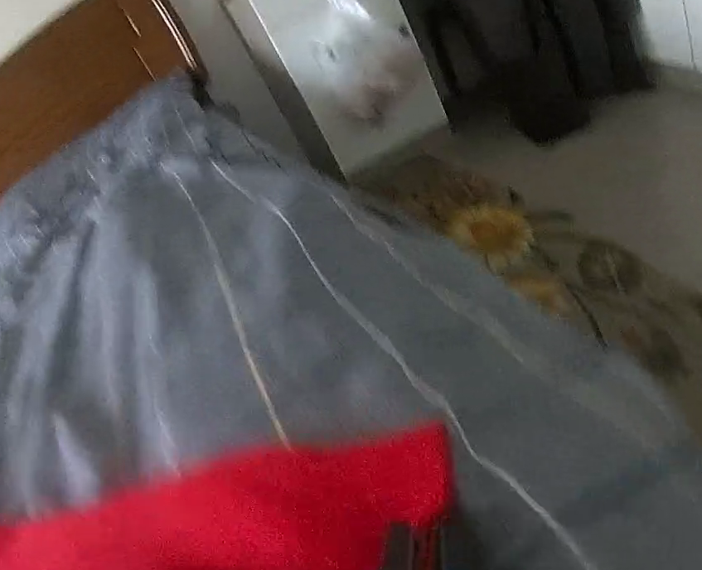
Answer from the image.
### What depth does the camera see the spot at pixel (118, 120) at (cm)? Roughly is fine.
About 138 cm.

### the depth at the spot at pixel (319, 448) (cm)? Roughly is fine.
About 17 cm.

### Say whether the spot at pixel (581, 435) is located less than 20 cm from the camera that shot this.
Yep.

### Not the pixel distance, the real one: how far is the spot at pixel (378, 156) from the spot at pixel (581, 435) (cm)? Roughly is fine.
About 157 cm.

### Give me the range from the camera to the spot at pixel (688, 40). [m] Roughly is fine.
About 1.29 m.

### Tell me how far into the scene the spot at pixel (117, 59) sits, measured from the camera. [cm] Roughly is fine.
About 148 cm.

